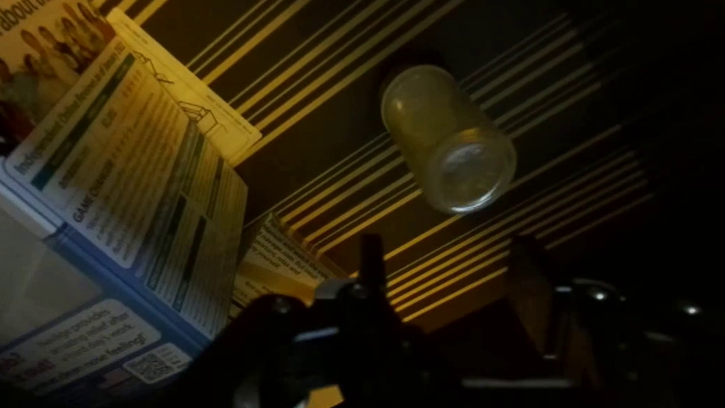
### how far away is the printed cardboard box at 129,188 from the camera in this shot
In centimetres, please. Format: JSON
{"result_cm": 21.5}

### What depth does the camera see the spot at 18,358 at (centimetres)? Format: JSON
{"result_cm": 20.5}

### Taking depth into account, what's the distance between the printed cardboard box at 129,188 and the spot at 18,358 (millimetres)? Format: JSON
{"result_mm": 82}

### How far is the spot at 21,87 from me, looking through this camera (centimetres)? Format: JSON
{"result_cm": 18.3}

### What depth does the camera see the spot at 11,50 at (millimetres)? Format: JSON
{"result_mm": 186}

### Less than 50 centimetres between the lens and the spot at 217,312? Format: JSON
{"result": true}

